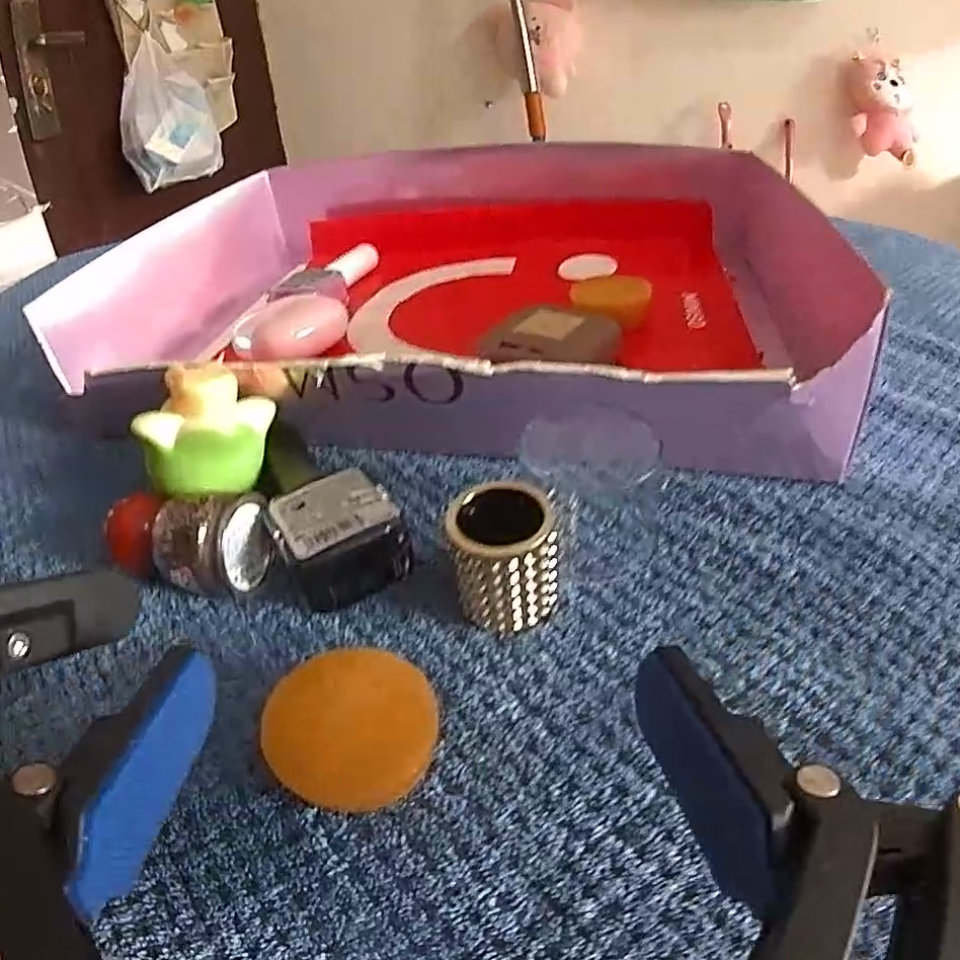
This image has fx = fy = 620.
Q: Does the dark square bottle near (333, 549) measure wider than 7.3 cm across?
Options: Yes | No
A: No
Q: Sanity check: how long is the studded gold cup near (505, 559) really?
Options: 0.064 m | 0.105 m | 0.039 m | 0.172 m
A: 0.039 m
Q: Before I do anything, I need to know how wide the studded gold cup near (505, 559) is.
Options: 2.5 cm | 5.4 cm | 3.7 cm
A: 2.5 cm
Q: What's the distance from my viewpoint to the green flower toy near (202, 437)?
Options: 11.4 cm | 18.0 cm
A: 18.0 cm
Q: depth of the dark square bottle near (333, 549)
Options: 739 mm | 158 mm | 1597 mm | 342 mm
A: 158 mm
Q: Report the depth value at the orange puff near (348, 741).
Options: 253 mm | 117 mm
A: 117 mm
